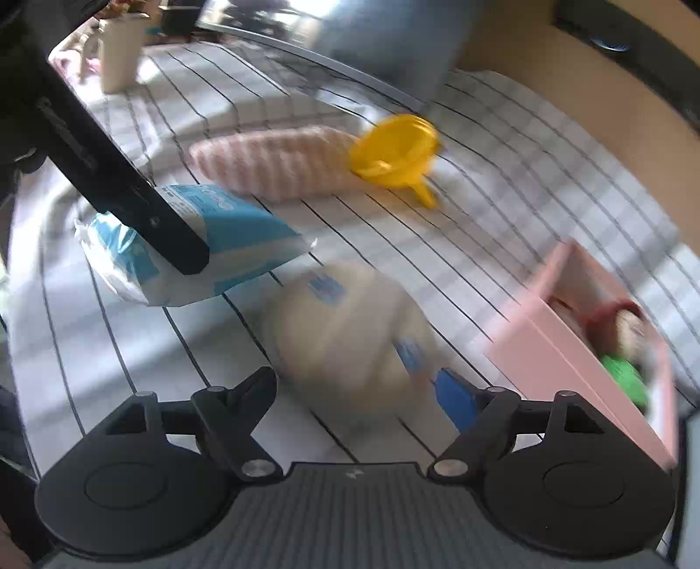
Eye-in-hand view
[request] Say the depth of the dark screen @ 372,34. [centimeters]
[reply] 31.9 cm
[request] How far into the scene is the pink box @ 568,350, counting from the camera (centimeters)?
[reply] 19.2 cm
[request] Which is the closer of the two, pixel 516,383 or pixel 111,342?
[reply] pixel 111,342
[request] What's the range from the camera to pixel 250,296 (centimeters)?
[reply] 18.5 cm
[request] From this vantage point, how far off is pixel 519,184 (centimeters)?
[reply] 35.1 cm
